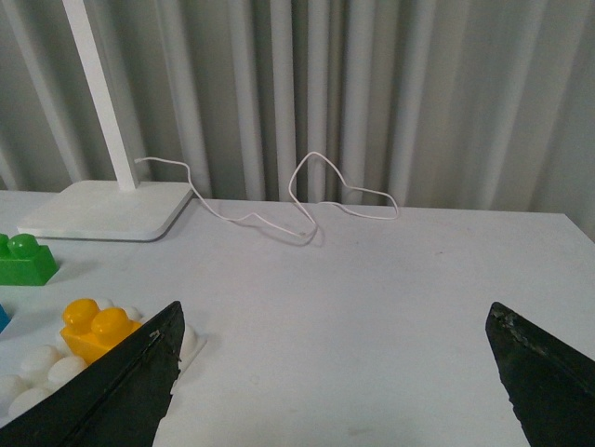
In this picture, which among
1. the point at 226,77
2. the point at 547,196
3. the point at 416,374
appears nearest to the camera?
the point at 416,374

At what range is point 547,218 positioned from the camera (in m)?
0.549

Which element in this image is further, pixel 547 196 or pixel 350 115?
pixel 547 196

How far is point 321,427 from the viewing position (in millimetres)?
278

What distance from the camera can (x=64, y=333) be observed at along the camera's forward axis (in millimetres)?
292

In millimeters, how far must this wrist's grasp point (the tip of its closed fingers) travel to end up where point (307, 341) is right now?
266

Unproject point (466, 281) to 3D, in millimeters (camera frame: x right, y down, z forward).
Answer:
(193, 61, 422)

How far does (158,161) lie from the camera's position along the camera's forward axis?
0.642 meters

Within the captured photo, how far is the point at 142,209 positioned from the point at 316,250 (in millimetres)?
272

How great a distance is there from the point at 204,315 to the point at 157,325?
311 mm

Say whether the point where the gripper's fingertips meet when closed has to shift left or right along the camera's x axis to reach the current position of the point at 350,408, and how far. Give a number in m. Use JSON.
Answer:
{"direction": "right", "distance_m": 0.033}

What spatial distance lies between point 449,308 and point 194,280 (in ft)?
0.929

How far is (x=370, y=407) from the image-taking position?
11.49 inches

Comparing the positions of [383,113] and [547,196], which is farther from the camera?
[547,196]

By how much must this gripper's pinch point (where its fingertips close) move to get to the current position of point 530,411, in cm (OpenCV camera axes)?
(4.5, 1.9, -1.7)

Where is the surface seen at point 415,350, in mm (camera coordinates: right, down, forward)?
(108, 113, 340)

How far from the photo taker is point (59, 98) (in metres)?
0.602

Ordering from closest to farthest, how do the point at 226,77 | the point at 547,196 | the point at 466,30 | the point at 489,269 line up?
the point at 489,269, the point at 466,30, the point at 226,77, the point at 547,196

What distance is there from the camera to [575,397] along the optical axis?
71mm

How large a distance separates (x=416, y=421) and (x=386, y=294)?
0.477 feet

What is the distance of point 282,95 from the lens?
1.753 ft

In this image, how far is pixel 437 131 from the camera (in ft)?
1.897

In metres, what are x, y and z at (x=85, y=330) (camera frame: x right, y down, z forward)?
(-0.166, 0.079, 0.286)

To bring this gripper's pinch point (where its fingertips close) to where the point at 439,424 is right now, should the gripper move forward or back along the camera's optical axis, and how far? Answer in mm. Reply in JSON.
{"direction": "forward", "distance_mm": 178}

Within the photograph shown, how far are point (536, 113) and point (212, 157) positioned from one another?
1.681 ft

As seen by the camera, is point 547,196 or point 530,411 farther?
point 547,196

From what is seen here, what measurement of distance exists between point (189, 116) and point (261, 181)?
0.154 meters
